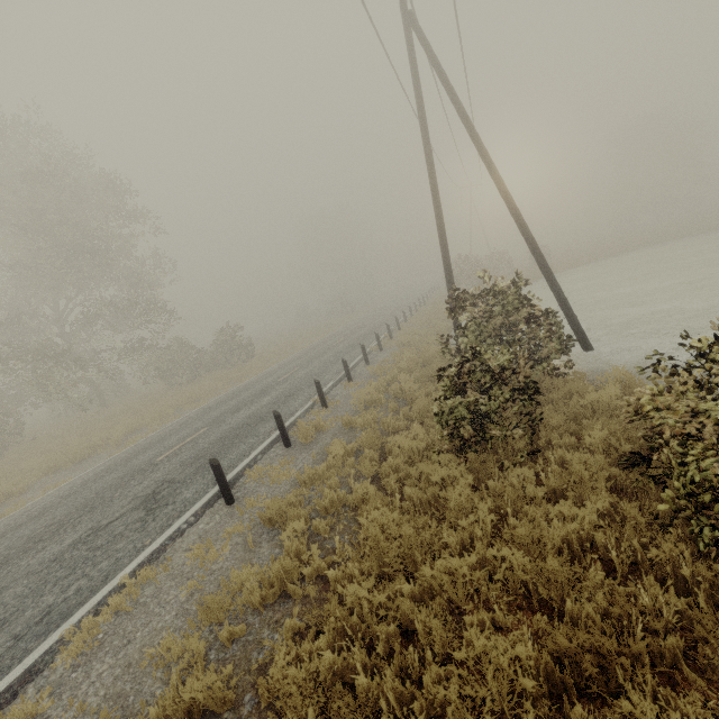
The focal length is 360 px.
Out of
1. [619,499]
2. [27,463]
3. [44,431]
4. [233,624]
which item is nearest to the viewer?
[233,624]

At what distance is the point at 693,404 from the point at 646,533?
149 centimetres

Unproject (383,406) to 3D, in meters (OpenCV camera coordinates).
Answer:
(0.72, 1.39, 10.69)

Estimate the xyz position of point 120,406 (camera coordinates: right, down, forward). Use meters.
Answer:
(-16.47, 3.22, 24.80)

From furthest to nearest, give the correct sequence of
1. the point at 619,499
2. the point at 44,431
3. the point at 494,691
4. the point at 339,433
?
the point at 44,431
the point at 339,433
the point at 619,499
the point at 494,691

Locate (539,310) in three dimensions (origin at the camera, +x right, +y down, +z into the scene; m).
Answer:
(4.06, -1.10, 8.10)

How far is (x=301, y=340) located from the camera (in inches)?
1288

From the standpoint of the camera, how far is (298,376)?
56.6 feet

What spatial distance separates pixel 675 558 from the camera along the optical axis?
3549 mm

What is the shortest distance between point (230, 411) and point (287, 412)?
329cm

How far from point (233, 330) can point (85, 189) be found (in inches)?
488

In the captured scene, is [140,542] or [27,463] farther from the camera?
[27,463]

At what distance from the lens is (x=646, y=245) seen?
3247cm

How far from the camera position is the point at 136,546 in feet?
21.8

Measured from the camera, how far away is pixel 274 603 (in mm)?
4707

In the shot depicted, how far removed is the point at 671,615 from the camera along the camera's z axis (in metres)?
3.25

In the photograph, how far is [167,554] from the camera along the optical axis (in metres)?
6.39

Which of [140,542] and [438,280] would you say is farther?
[438,280]

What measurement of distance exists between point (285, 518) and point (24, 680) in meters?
3.61

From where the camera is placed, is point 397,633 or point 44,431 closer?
point 397,633

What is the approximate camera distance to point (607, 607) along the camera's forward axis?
346 cm
